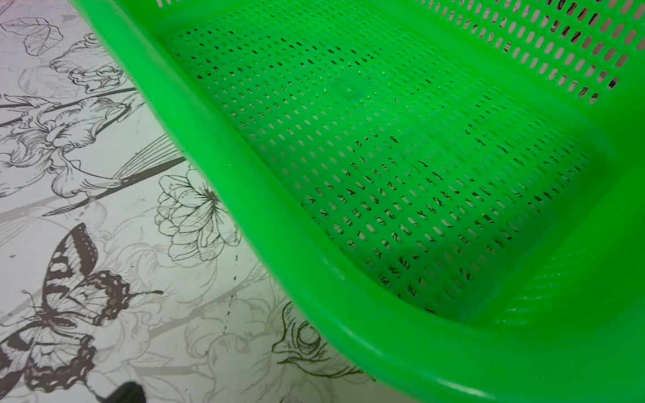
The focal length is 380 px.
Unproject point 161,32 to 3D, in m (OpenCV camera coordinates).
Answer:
(-0.123, -0.120, 0.286)

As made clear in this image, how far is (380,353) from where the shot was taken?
0.070m

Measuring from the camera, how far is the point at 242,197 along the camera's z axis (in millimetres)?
92

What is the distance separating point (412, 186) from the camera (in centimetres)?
22.1

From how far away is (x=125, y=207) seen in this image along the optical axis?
21.6cm

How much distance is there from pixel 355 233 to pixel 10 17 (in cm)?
35.8

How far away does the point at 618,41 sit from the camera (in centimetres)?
22.1

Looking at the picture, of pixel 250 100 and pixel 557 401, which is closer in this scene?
pixel 557 401

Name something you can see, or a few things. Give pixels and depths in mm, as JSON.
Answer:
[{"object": "green basket", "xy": [440, 371], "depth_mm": 68}]

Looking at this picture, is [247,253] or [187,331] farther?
[247,253]

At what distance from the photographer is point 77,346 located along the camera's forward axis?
0.173 meters

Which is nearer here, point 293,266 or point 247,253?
point 293,266

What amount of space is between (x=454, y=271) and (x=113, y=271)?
0.173m

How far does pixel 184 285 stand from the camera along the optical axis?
190 millimetres

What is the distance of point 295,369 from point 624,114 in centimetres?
24.0

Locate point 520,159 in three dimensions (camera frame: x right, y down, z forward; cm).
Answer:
(12.5, -2.5, 23.5)

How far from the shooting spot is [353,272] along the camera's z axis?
0.263ft

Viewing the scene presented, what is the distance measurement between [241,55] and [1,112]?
0.551ft
